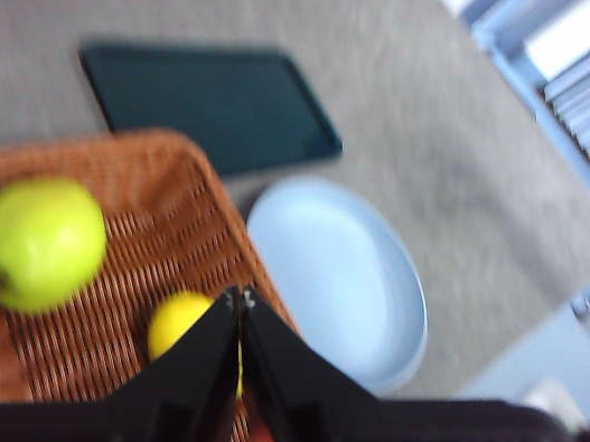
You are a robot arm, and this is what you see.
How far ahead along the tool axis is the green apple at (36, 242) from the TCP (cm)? 13.9 centimeters
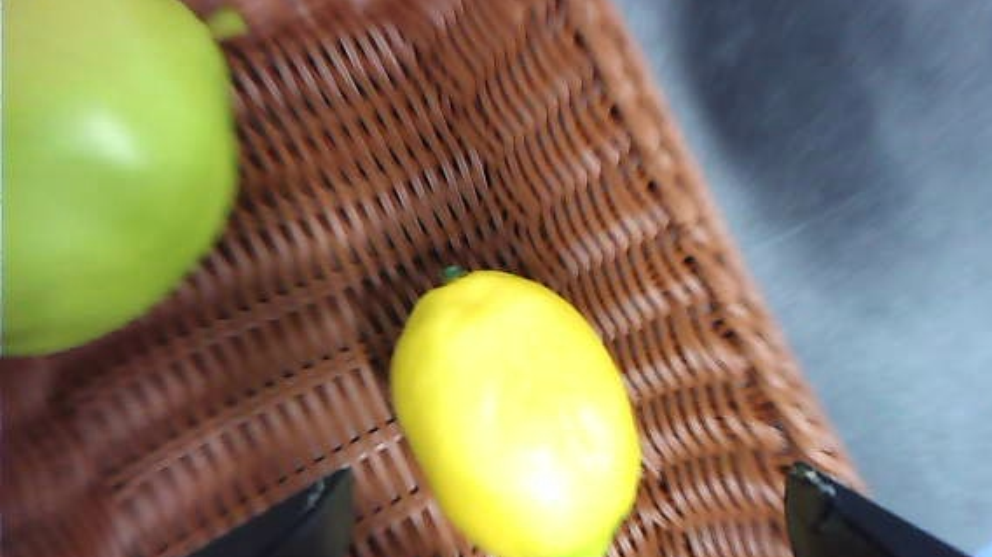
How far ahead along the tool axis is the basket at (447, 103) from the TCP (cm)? 14.4 centimeters
